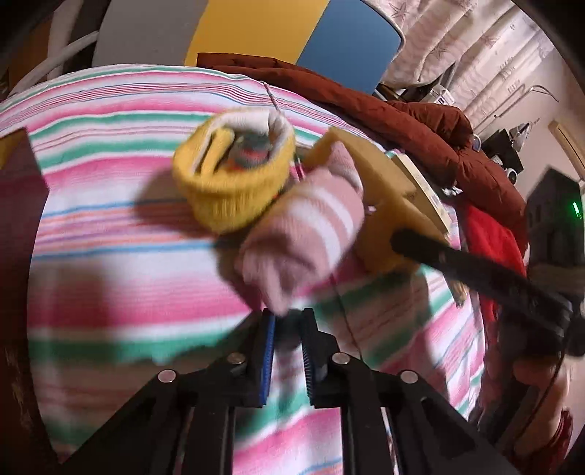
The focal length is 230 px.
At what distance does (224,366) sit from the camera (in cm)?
7.4

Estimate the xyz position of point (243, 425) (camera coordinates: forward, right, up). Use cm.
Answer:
(8.8, -2.2, -8.7)

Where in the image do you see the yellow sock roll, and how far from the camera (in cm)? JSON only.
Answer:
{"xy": [234, 183], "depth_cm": 8.7}

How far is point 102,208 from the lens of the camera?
0.103 m

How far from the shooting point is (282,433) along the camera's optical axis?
96 mm

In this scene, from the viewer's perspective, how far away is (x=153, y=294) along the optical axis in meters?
0.101

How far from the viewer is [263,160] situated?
9.6 centimetres

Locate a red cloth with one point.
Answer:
[494, 241]

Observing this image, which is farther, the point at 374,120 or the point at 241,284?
the point at 374,120

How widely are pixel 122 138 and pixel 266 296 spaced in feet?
0.546

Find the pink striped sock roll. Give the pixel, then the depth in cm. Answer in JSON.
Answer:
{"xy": [304, 238], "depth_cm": 10.0}

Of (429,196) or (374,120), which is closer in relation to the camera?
(429,196)

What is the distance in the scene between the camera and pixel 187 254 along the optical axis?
4.65 inches

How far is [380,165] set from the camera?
16.3cm

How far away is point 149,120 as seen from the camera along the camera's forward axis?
143 millimetres

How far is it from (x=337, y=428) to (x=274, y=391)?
5.1cm

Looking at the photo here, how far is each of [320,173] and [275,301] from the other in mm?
76

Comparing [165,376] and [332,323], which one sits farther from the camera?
[332,323]

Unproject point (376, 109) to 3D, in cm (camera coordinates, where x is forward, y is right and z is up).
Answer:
(27.9, 13.9, 22.8)

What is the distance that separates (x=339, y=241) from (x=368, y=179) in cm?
7.0
